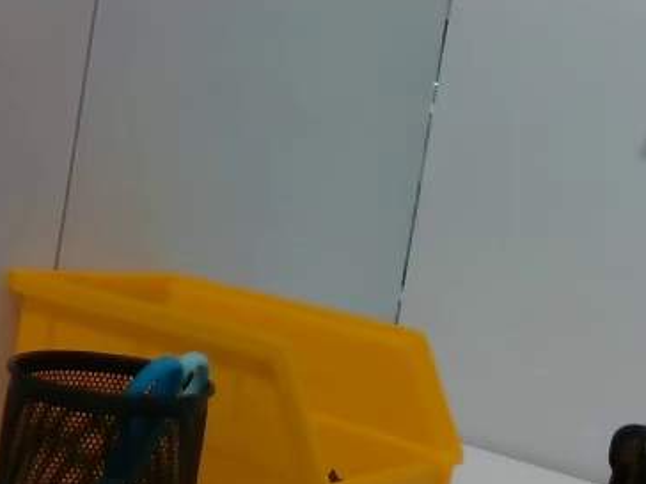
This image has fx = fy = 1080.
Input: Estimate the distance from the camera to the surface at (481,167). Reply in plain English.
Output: Close to 36.3in.
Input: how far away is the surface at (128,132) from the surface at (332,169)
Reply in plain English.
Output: The distance is about 9.0in.
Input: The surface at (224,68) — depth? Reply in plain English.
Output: Approximately 27.8in.
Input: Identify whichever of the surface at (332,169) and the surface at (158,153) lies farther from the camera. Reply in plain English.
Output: The surface at (332,169) is further away.
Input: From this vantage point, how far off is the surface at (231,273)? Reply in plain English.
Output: The camera is 29.6in from the surface at (231,273).
